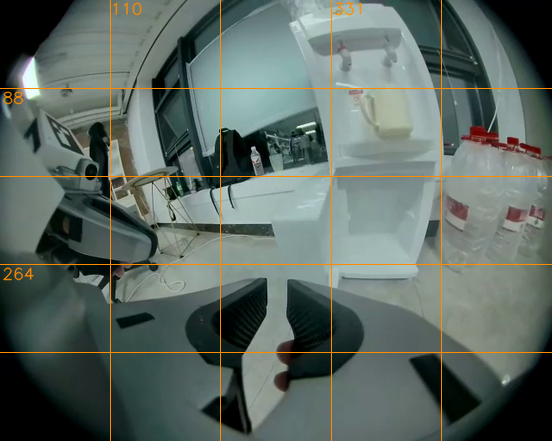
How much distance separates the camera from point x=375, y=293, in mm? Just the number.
332

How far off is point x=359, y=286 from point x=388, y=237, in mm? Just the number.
201

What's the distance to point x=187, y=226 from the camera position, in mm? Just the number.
1428

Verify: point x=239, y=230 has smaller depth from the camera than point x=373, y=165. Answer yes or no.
No

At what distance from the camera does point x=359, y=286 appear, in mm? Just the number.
379

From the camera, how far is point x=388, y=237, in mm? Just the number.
375

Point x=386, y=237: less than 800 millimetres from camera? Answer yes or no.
Yes

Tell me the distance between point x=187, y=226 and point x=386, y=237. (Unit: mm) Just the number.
1826

